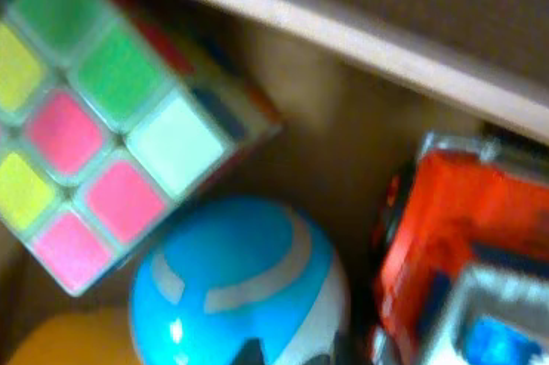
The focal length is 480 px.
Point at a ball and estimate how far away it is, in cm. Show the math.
Location: (240, 275)
Endpoints: (130, 303), (346, 307)
Apparent span = sqrt((346 - 130)^2 + (307 - 303)^2) = 216 px
Physical span ≈ 5.8 cm
Distance = focal length * physical span / apparent span = 480 * 5.8 / 216 = 12.9 cm
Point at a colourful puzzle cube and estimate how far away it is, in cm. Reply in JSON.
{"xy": [89, 114], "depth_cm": 11.6}
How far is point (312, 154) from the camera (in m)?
0.164
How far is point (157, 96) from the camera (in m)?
0.113
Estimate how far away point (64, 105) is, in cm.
11.7
